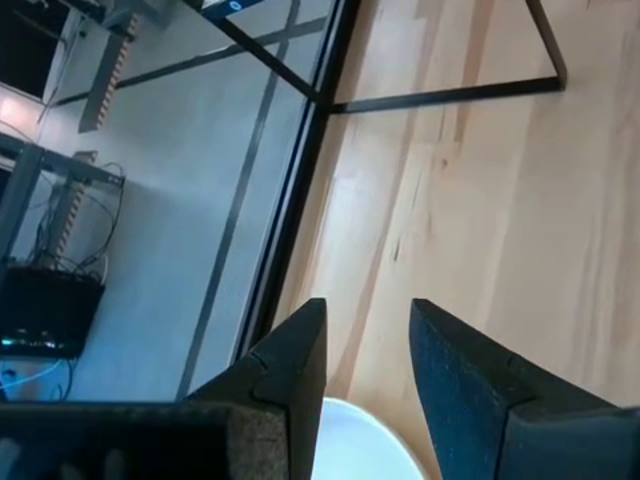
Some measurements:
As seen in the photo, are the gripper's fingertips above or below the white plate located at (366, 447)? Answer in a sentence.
In the photo, the gripper's fingertips are above the white plate located at (366, 447).
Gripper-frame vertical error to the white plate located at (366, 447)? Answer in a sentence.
In the end effector's frame, the vertical correction needed to align with the white plate located at (366, 447) is 6.8 inches down.
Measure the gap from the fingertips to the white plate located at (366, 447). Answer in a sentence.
From the end effector fingertips to the white plate located at (366, 447) it is 8.5 inches.
